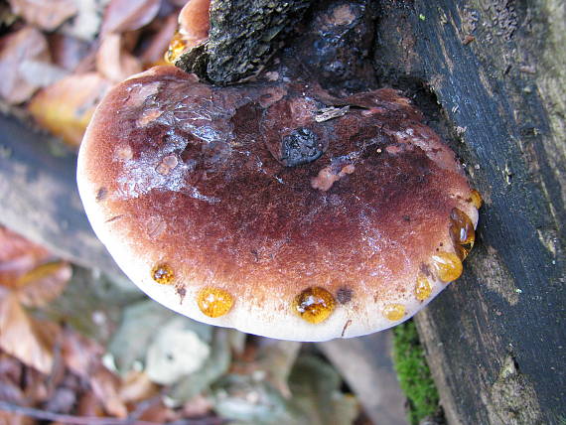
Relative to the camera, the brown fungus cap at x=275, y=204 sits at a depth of 19 cm.
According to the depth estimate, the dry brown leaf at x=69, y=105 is 34 cm from the camera.
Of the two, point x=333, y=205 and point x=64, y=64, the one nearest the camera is point x=333, y=205.
